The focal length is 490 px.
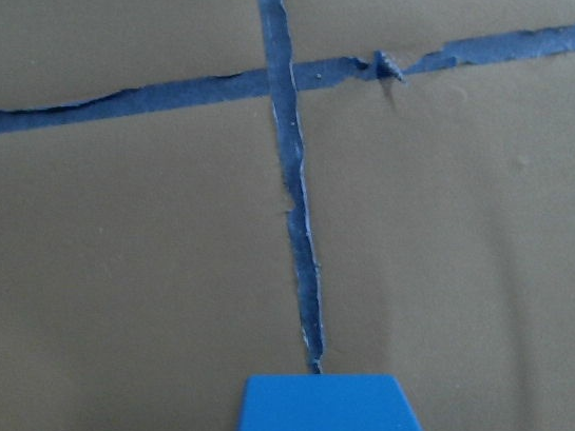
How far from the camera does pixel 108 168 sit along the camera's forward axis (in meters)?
0.181

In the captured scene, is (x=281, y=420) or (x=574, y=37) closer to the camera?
(x=281, y=420)

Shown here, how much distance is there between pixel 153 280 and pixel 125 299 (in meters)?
0.013

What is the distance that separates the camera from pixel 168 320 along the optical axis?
0.184 m

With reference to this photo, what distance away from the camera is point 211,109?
0.178 meters

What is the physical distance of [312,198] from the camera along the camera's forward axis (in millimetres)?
178

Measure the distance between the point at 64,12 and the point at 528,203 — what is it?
0.598ft

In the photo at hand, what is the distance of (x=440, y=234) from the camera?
0.177 m

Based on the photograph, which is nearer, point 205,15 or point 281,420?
point 281,420

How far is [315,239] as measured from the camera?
0.589 feet

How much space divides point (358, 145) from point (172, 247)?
7.8cm

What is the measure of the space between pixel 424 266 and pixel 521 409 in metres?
0.064

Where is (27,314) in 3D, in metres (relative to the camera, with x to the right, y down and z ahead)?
(-0.099, 0.038, 0.186)

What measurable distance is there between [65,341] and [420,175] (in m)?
0.147

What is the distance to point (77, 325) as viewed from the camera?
18.6cm

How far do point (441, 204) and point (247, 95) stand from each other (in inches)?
3.18

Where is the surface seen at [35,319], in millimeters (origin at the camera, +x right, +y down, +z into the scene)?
(-97, 40, 186)

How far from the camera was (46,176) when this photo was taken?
7.17 inches

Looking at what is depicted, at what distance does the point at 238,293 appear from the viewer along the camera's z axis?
0.597 feet

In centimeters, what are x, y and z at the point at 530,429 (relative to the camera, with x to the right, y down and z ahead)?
(8.9, 7.9, 18.1)

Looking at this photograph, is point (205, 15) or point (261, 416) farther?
point (205, 15)
